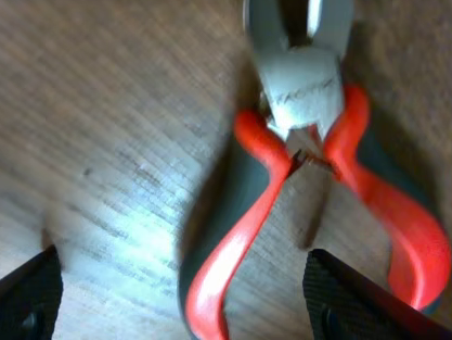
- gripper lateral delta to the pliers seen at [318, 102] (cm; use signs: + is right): 2.6
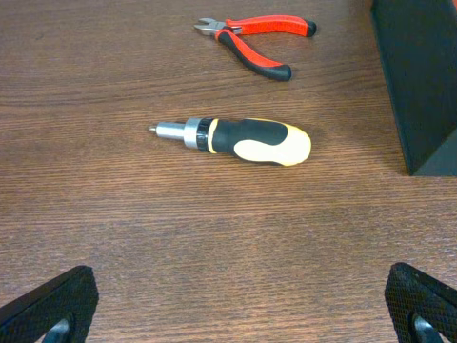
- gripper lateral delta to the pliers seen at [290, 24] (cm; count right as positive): 4.2
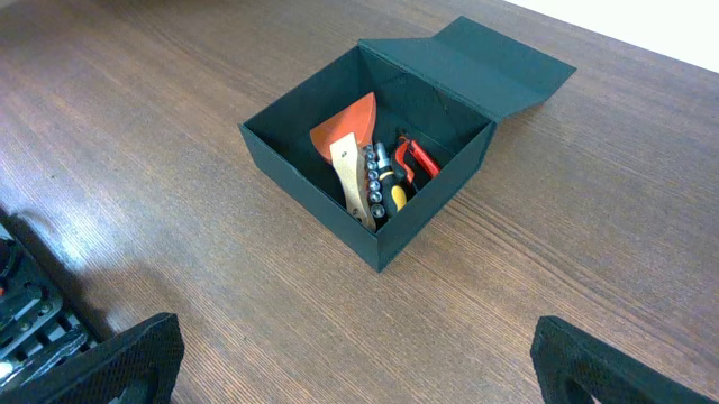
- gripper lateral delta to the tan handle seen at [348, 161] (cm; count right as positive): -1.0
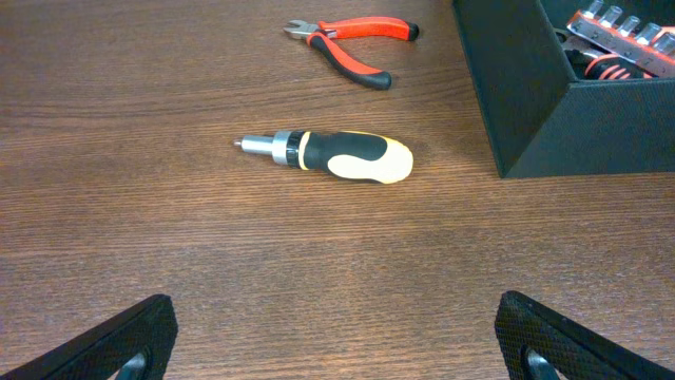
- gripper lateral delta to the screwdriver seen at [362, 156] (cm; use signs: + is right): 1.4
